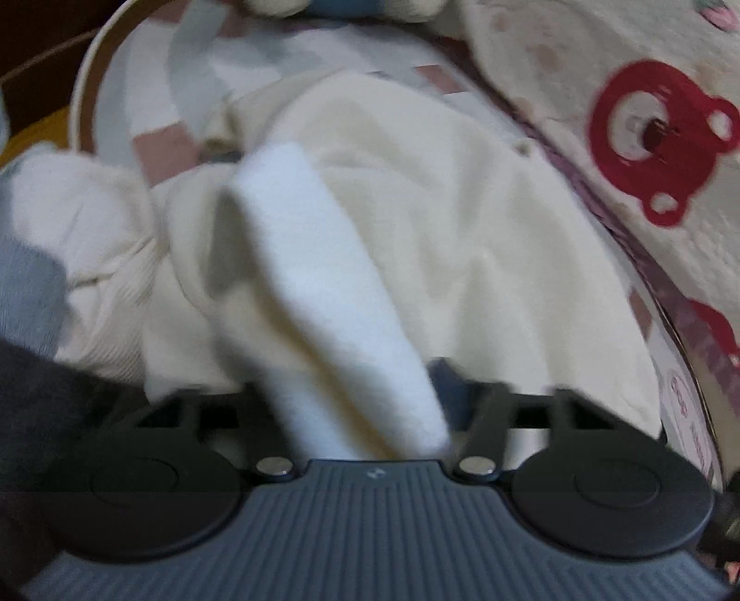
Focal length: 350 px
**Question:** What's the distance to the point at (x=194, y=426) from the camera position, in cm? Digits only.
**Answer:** 7.0

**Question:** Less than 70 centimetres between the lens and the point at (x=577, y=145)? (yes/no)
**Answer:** yes

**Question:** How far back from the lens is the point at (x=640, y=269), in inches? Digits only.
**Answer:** 16.7

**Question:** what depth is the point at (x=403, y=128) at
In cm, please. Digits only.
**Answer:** 18.6

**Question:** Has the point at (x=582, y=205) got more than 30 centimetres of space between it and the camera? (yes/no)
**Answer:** yes

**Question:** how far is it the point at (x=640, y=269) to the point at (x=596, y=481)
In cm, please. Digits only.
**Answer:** 53.2

